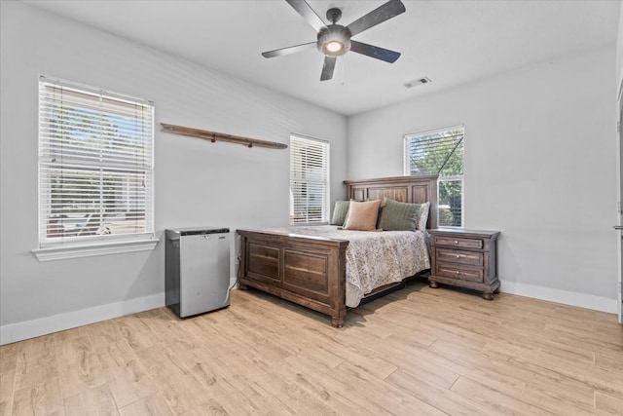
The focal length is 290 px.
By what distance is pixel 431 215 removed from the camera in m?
4.07

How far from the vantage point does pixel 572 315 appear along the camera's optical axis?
9.34 feet

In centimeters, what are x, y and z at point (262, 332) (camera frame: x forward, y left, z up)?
(248, 42, -105)

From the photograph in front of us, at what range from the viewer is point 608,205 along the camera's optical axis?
2.94 m

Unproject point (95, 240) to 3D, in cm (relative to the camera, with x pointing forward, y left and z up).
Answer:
(274, 201, -30)

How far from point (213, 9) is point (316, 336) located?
281cm

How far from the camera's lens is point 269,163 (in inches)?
162

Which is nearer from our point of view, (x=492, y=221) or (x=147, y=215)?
(x=147, y=215)

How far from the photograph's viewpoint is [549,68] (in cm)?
327

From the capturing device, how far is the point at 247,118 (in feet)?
12.6

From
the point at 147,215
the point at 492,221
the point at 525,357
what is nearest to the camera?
the point at 525,357

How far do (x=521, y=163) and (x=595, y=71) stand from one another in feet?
3.54

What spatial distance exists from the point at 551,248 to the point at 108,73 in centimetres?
493

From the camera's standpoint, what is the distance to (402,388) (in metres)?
1.73

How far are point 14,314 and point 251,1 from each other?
310 cm

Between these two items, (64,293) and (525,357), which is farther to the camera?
(64,293)

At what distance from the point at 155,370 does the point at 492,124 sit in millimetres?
4286

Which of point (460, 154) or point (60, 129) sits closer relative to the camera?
point (60, 129)

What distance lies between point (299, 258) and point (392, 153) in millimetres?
2625

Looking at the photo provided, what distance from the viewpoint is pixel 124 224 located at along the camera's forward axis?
9.48ft

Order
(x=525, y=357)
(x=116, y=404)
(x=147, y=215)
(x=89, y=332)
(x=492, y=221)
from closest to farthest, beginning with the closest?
(x=116, y=404) < (x=525, y=357) < (x=89, y=332) < (x=147, y=215) < (x=492, y=221)

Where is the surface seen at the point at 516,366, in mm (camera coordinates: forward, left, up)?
(1944, -1360, -1053)

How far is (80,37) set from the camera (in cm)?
263
